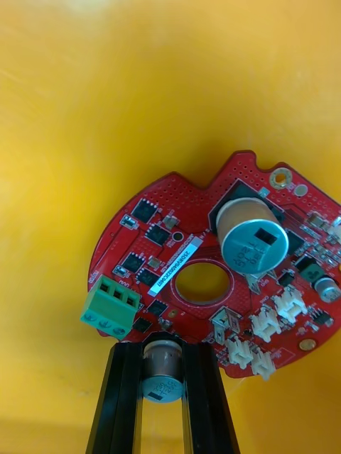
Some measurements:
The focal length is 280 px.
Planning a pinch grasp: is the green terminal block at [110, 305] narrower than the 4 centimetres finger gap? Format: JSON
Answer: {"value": true}
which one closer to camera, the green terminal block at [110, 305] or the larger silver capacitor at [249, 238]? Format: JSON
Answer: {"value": "larger silver capacitor"}
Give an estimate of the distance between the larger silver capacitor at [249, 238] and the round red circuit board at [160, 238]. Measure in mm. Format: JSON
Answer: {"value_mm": 30}
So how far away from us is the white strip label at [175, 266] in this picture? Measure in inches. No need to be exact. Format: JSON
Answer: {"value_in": 4}
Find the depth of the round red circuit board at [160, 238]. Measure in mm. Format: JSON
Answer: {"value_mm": 87}
